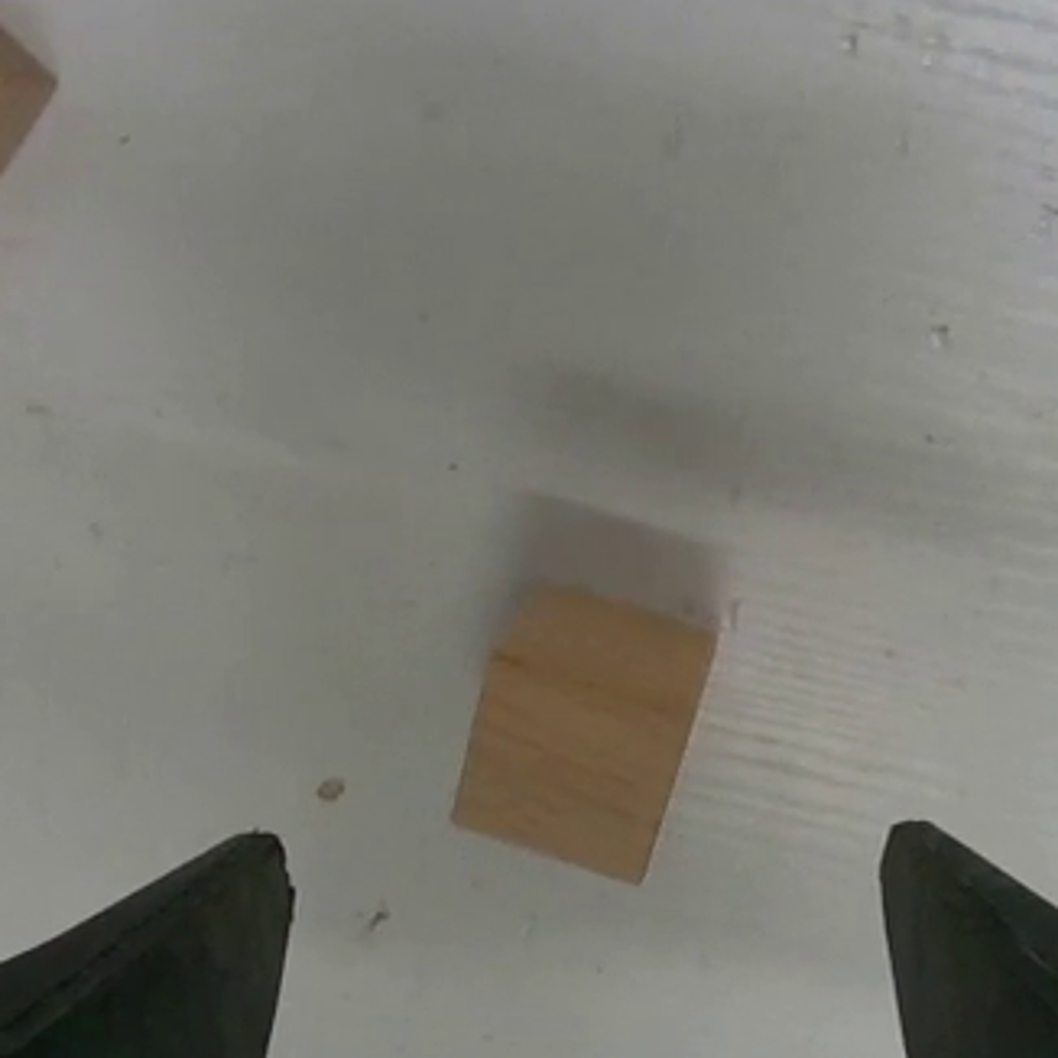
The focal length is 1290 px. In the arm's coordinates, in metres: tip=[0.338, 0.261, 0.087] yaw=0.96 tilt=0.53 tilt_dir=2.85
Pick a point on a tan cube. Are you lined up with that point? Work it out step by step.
Tan cube: pixel (585, 731)
Spot straight below the gripper: (633, 741)
Gap right in the image ~ -0.007 m
Gap up in the image ~ 0.001 m
Image right, in the arm's axes = (cos(yaw), sin(yaw)) = (cos(0.96), sin(0.96)) = (0.574, 0.819)
Image up, in the arm's axes = (-sin(yaw), cos(yaw)) = (-0.819, 0.574)
Move = gap right * image right + gap up * image up = -0.007 * (0.574, 0.819) + 0.001 * (-0.819, 0.574) = (-0.005, -0.005) m
Target = tip + move = (0.338, 0.261) + (-0.005, -0.005) = (0.333, 0.256) m
Length of the move = sqrt((-0.005)**2 + (-0.005)**2) = 0.007 m
Lined up (within 0.02 m)? 0.007 < 0.02, so yes
